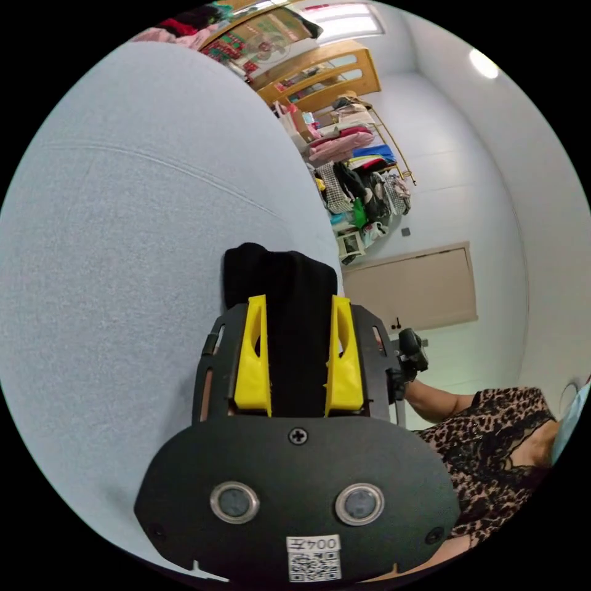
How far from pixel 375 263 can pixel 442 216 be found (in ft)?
4.55

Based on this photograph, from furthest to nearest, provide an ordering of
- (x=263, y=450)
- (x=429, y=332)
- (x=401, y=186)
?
(x=429, y=332) → (x=401, y=186) → (x=263, y=450)

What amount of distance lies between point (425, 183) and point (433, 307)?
201.7 centimetres

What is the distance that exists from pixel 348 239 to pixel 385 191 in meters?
0.88

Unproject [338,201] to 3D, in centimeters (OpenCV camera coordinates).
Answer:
(44.1, -113.0, 171.3)

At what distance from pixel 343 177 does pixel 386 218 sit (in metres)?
0.88

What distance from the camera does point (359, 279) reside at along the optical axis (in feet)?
9.24

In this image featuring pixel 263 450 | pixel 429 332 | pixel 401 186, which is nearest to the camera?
pixel 263 450

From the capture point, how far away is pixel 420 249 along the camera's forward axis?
2.24 m

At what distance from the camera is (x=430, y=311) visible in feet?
7.62

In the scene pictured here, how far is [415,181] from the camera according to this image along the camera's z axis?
192.0cm

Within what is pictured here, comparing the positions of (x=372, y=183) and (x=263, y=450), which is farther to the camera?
(x=372, y=183)

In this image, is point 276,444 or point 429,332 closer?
point 276,444

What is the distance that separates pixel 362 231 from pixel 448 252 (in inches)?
56.19

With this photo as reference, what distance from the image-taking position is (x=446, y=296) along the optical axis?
7.021ft

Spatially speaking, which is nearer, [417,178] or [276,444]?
[276,444]

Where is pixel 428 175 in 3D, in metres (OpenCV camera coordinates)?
(2.085, -2.027, 1.845)

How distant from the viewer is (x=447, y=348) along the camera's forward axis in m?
2.27

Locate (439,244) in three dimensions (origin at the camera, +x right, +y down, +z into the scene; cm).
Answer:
(217.3, -90.0, 206.5)

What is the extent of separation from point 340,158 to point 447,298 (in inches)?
109.18

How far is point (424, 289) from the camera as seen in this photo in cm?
231.8

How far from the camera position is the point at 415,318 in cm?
247.0

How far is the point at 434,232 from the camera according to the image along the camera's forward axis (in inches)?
81.32
